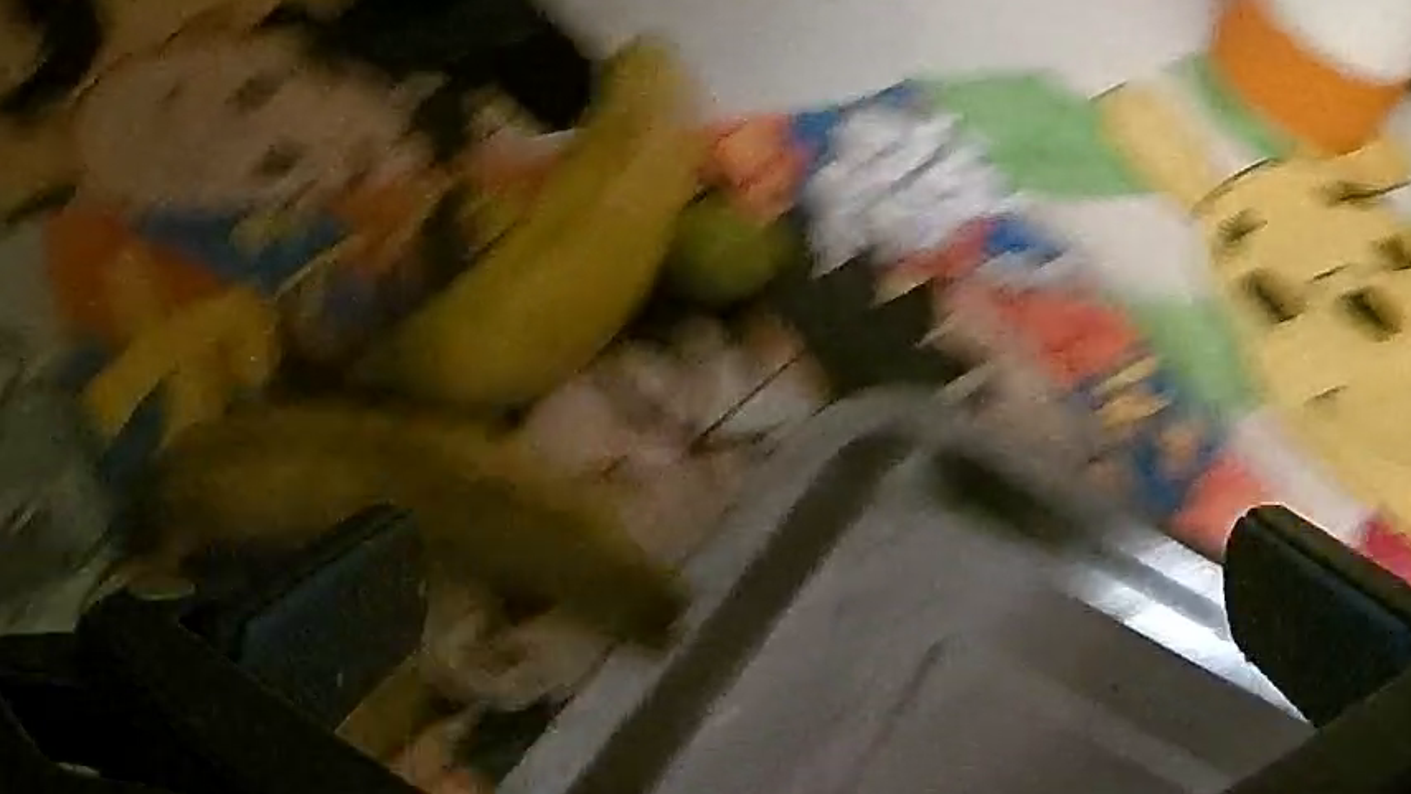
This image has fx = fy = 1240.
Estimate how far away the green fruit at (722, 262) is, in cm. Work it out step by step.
Real span: about 2.6 cm
Endpoints: (702, 307), (746, 213)
Apparent span = sqrt((746 - 702)^2 + (307 - 213)^2) = 104 px
Distance = focal length * real span / apparent span = 1240 * 2.6 / 104 = 31.0 cm
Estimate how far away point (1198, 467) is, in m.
0.311
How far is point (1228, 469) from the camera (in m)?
0.314
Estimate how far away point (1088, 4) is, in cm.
48.0
